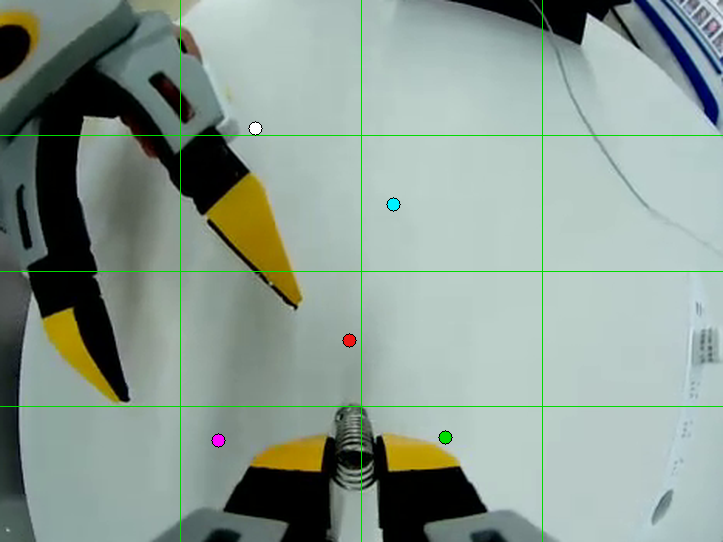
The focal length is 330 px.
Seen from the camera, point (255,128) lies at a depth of seven inches.
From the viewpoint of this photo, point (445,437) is six inches away.
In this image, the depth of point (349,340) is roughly seven inches.
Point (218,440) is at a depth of six inches.
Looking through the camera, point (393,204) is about seven inches away.
